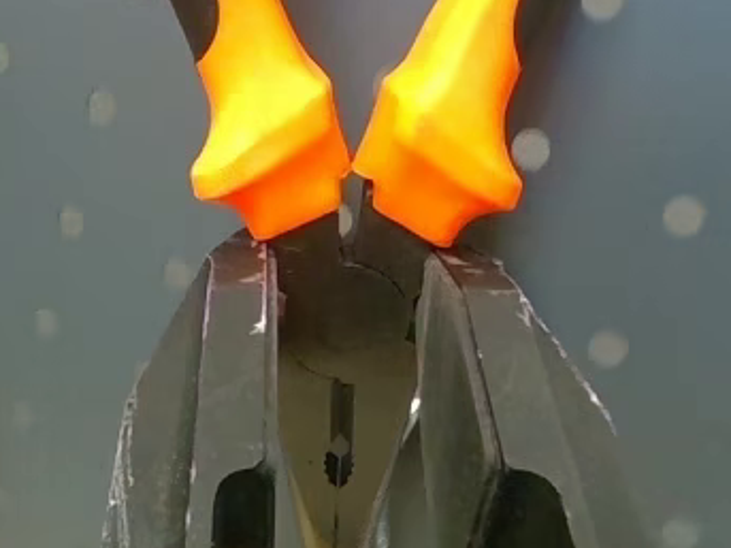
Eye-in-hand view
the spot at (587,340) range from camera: 14.2 cm
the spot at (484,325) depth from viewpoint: 9.8 cm
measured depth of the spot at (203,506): 7.3 cm
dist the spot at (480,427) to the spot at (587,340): 6.2 cm
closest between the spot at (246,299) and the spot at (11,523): The spot at (246,299)
